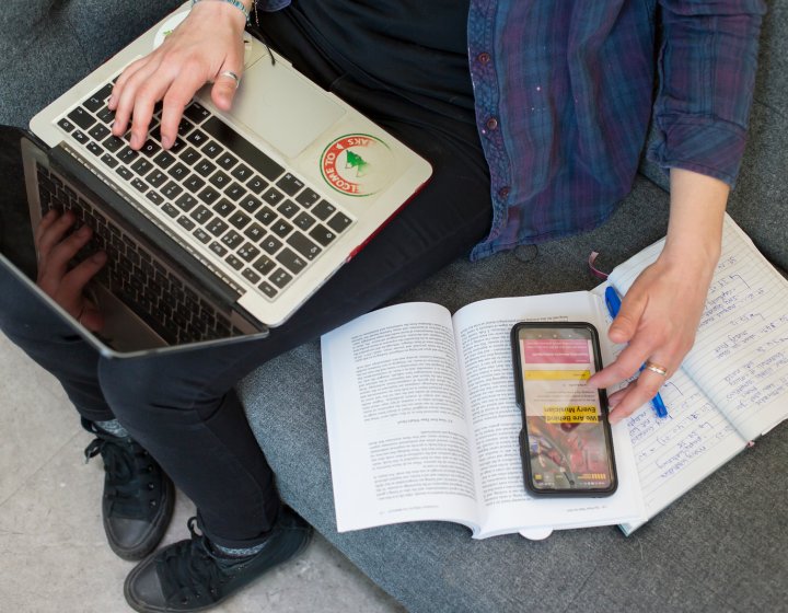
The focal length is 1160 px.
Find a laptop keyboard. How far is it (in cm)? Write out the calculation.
Pixel: (217, 193)
Edges: (72, 110), (322, 252)
Size in the image = √((322 - 72)² + (252 - 110)²) = 288 px
Actual size ≈ 25.2 cm
Distance = focal length × actual size / size in the image = 1160 × 25.2 / 288 = 101.5 cm
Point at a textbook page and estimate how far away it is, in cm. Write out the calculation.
Pixel: (507, 416)
Edges: (494, 300), (557, 525)
Size in the image = √((557 - 494)² + (525 - 300)²) = 234 px
Actual size ≈ 21.4 cm
Distance = focal length × actual size / size in the image = 1160 × 21.4 / 234 = 106.1 cm
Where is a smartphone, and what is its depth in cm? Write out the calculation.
Pixel: (561, 412)
Edges: (548, 324), (575, 495)
Size in the image = √((575 - 548)² + (495 - 324)²) = 173 px
Actual size ≈ 15.6 cm
Distance = focal length × actual size / size in the image = 1160 × 15.6 / 173 = 104.6 cm
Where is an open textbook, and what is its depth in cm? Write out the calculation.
Pixel: (449, 420)
Edges: (324, 370), (639, 495)
Size in the image = √((639 - 324)² + (495 - 370)²) = 339 px
Actual size ≈ 30.7 cm
Distance = focal length × actual size / size in the image = 1160 × 30.7 / 339 = 105.1 cm
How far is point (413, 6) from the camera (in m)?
1.066
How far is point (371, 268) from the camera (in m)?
1.050
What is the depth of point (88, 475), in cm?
137.1
